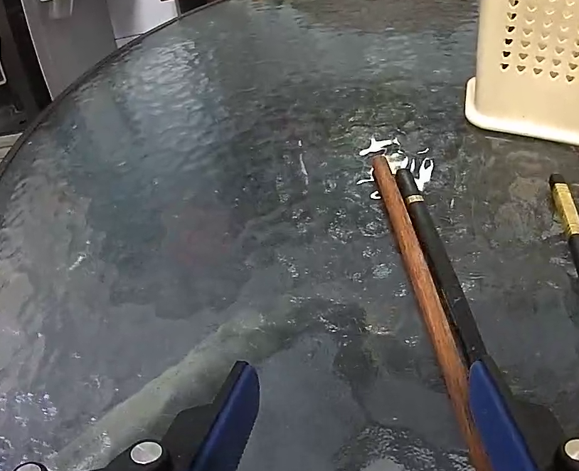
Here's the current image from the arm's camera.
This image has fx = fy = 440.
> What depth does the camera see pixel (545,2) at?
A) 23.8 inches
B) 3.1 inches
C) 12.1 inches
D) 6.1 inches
D
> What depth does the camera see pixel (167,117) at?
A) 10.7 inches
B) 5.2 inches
A
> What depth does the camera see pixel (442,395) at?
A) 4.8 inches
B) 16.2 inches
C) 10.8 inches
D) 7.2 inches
A
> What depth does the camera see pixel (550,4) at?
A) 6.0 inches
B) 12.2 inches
A
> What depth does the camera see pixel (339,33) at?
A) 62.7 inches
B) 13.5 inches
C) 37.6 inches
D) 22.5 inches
B
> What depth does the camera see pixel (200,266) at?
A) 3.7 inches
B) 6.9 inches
B
